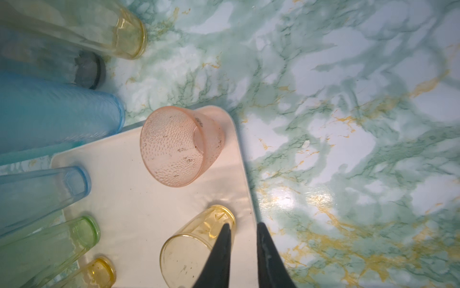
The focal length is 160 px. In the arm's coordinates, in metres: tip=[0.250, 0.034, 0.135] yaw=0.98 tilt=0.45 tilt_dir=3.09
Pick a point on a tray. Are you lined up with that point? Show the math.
Tray: pixel (139, 210)
Going straight down, the gripper lands at: (263, 171)
Offset right in the image ≈ -0.214 m
Offset up in the image ≈ -0.078 m
Image right, in the arm's axes = (cos(yaw), sin(yaw)) = (cos(0.98), sin(0.98)) = (0.557, 0.830)
Image up, in the arm's axes = (-sin(yaw), cos(yaw)) = (-0.830, 0.557)
Move = offset right · image right + offset up · image up = -0.214 · (0.557, 0.830) + (-0.078) · (-0.830, 0.557) = (-0.054, -0.221) m
Goal = tip + move = (0.250, 0.034) + (-0.054, -0.221) = (0.196, -0.187) m
Distance to move = √((-0.054)² + (-0.221)²) = 0.228 m
Lined up (within 0.02 m)? 0.228 ≥ 0.02, so no
